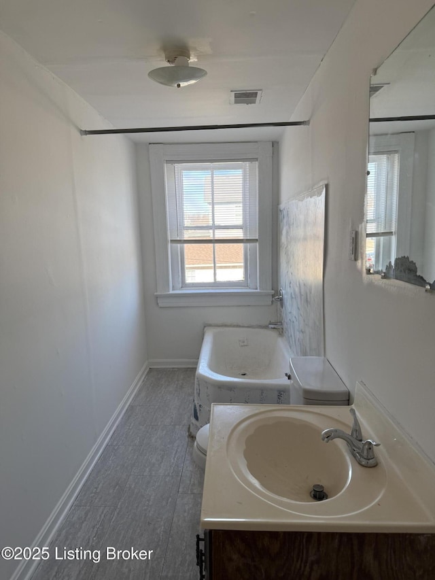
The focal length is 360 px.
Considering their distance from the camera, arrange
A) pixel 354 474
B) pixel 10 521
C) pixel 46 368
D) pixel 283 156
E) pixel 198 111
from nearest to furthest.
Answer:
pixel 354 474 → pixel 10 521 → pixel 46 368 → pixel 198 111 → pixel 283 156

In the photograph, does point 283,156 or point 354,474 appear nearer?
point 354,474

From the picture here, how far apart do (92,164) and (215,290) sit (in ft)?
5.82

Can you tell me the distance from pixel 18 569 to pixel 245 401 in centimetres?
140

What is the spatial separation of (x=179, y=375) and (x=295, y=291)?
1571mm

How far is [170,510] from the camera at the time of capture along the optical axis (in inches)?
74.4

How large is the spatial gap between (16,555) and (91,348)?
1.09 meters

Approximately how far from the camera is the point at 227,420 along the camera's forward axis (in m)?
1.28

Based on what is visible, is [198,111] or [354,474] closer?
[354,474]

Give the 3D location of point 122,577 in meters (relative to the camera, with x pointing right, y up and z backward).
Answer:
(-0.40, -1.22, -1.54)

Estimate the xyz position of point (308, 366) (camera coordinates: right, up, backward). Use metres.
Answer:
(0.45, -0.38, -1.77)

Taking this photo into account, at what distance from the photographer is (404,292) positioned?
102 centimetres

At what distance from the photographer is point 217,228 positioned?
3.66 meters

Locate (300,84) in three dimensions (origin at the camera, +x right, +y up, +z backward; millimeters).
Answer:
(493, 1216, -2143)

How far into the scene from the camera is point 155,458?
7.56 ft

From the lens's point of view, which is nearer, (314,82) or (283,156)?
(314,82)

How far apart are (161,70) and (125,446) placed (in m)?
2.23

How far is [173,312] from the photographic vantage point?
3.74m

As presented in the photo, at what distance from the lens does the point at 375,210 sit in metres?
1.20

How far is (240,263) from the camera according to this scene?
3.76m

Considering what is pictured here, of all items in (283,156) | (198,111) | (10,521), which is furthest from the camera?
(283,156)

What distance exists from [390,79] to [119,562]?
84.6 inches

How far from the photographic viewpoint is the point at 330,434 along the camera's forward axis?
1.02 meters
